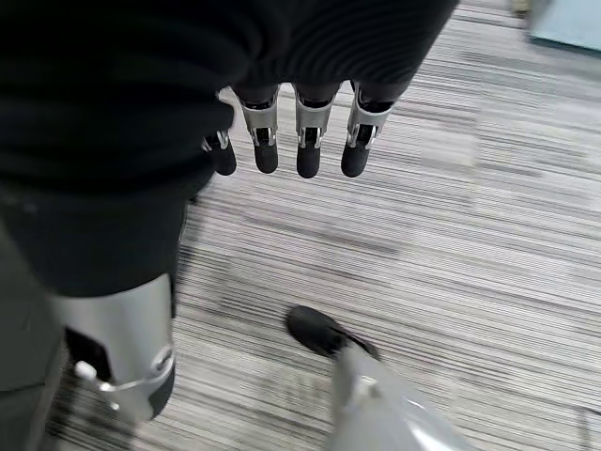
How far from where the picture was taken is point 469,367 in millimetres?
526

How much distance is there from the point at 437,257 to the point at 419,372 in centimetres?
21.7

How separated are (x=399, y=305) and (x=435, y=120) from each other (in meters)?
0.427

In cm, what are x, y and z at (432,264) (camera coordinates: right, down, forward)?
(29.3, 5.0, 58.3)

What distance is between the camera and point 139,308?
0.071 metres

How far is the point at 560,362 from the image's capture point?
1.676 feet

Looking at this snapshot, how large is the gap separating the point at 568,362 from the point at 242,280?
60.5 cm

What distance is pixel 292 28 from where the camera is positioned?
64mm

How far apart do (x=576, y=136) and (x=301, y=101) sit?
0.810 m

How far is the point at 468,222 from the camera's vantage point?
59.9 centimetres

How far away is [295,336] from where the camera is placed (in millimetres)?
567

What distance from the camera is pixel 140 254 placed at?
64 millimetres

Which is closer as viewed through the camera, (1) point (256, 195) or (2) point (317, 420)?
(2) point (317, 420)

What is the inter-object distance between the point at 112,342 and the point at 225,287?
55.4 centimetres

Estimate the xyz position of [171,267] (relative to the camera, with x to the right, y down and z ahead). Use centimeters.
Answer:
(-2.9, 0.7, 7.6)

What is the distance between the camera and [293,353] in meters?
0.566

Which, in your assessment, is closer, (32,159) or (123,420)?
(32,159)

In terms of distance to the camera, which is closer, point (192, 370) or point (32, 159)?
point (32, 159)

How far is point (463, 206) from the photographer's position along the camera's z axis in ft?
1.999

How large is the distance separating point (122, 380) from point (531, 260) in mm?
710

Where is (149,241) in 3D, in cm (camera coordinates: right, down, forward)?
(-2.9, 0.1, 6.4)
